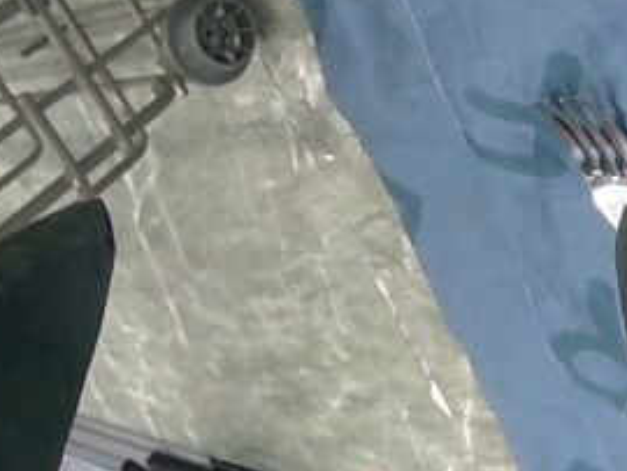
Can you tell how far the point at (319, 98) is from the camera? around 0.347m
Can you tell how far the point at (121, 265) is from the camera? around 0.562m
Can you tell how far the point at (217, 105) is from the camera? around 0.392m
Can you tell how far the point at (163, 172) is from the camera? around 0.457m
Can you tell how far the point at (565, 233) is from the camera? around 0.306m
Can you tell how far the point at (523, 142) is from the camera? around 0.288m
